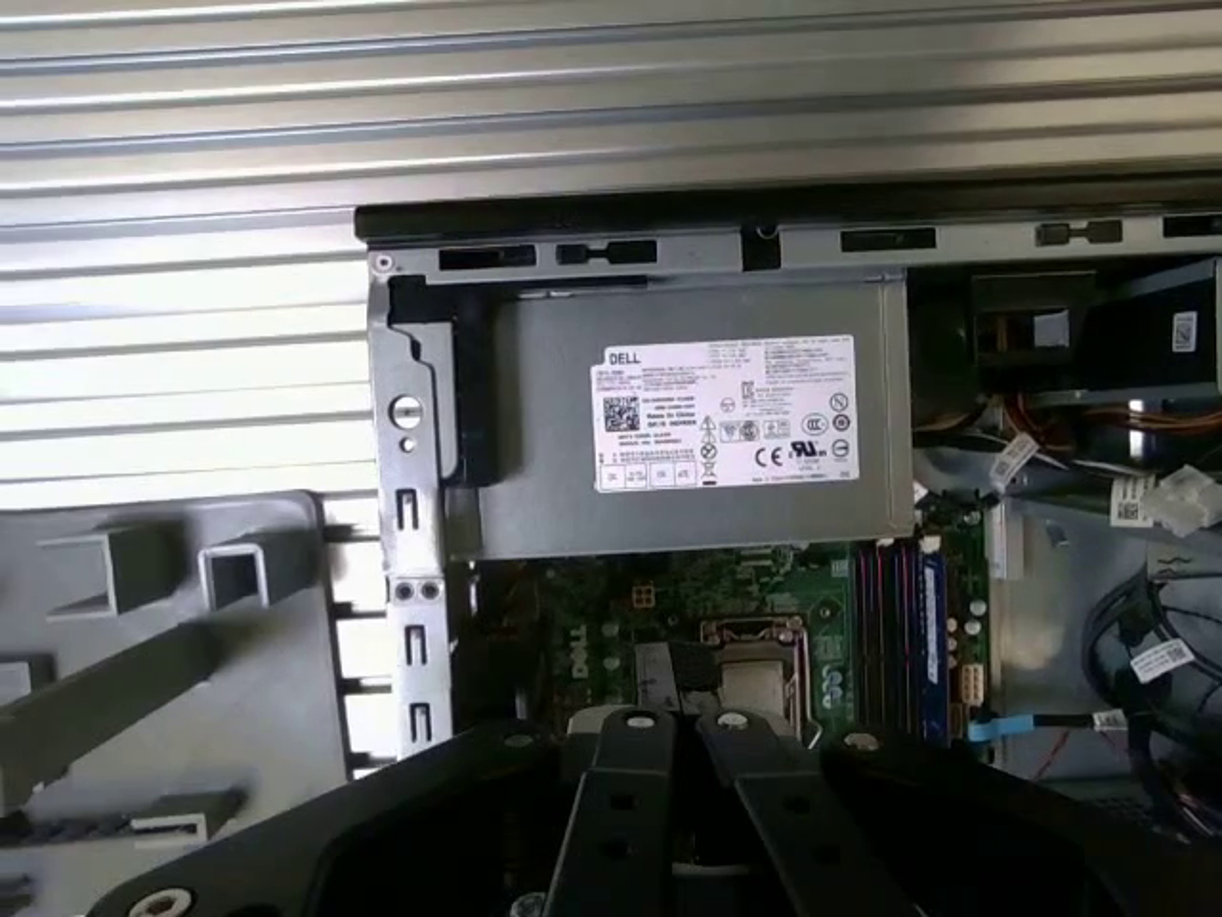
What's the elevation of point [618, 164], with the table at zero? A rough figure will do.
0.00 m.
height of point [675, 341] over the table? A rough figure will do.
0.15 m.
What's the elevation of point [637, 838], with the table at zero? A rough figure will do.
0.29 m.
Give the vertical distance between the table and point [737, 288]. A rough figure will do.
0.15 m.
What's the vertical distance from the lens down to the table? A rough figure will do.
0.37 m.
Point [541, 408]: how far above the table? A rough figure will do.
0.15 m.
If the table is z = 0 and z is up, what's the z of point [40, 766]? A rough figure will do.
0.12 m.
